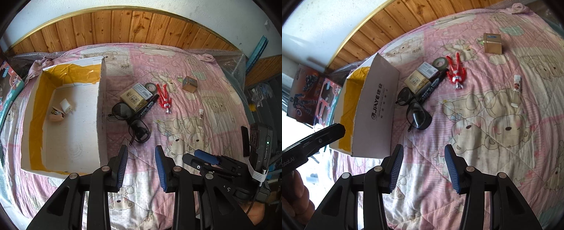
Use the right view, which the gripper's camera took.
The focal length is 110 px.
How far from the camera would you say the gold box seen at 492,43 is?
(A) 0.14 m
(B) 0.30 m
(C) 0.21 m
C
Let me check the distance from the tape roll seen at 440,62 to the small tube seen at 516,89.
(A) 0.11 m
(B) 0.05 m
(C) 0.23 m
C
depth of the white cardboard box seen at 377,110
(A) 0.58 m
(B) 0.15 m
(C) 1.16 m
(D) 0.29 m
D
